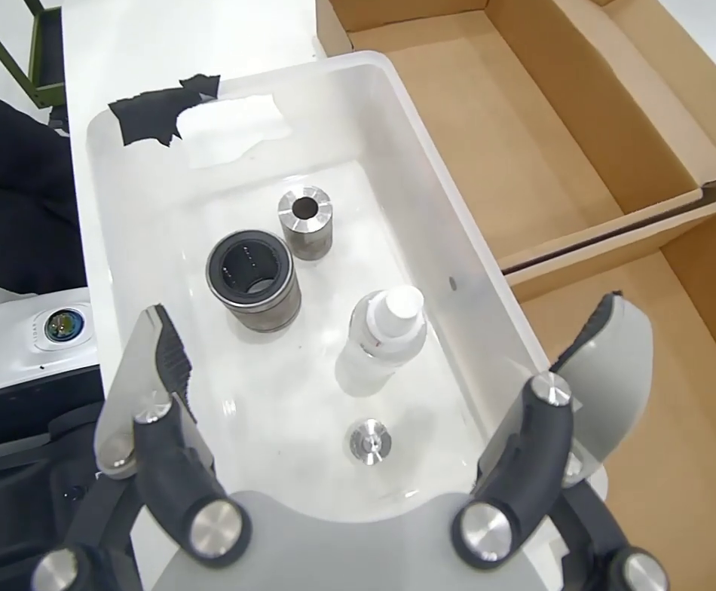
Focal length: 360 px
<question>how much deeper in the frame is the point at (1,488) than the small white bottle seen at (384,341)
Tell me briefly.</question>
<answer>Around 0.327 m, I think.</answer>
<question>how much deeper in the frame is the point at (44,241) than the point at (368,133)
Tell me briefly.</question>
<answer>Around 0.232 m, I think.</answer>
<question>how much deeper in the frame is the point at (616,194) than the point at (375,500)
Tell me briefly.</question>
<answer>Around 0.074 m, I think.</answer>
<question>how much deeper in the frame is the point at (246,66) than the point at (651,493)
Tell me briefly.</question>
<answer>Around 0.102 m, I think.</answer>
